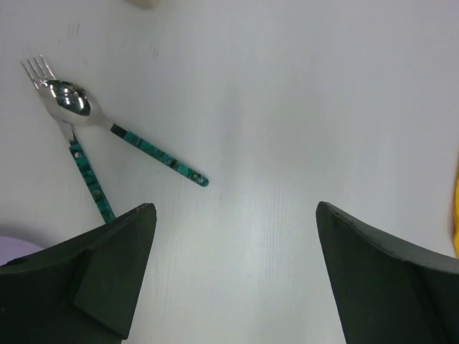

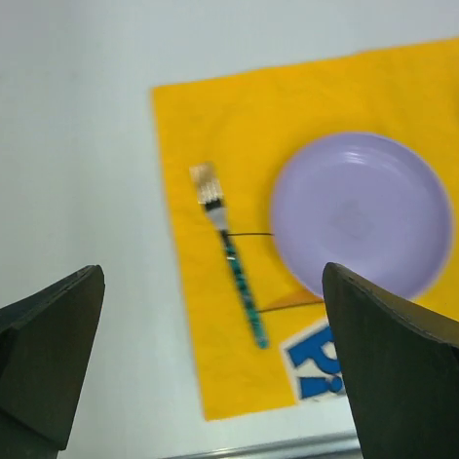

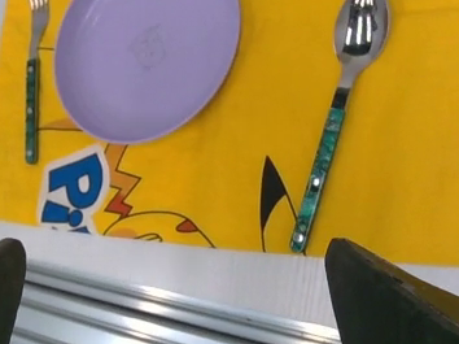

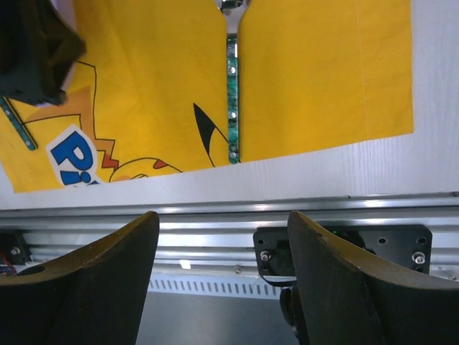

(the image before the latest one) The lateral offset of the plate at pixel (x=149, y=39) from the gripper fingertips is 3.1 centimetres left.
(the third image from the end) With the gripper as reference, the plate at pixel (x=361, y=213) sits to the right.
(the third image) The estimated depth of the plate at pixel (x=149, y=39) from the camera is 49.5 centimetres.
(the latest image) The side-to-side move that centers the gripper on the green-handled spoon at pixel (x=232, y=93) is 0.7 centimetres right.
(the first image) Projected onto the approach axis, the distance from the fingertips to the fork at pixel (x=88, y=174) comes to 12.5 centimetres.
